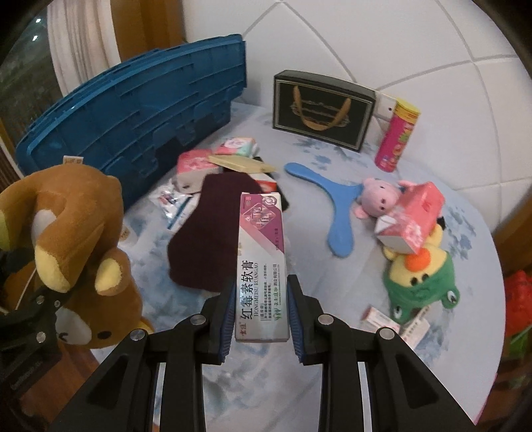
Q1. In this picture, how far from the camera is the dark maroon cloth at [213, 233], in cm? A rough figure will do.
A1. Around 31 cm.

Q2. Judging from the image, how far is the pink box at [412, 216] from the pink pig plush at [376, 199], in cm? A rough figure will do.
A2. Around 9 cm.

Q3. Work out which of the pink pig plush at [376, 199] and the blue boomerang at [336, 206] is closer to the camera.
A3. The pink pig plush.

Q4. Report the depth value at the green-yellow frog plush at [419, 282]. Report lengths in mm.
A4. Around 232 mm.

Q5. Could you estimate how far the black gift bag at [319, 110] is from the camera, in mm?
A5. Around 473 mm.

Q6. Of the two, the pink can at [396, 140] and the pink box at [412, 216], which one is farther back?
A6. The pink can.

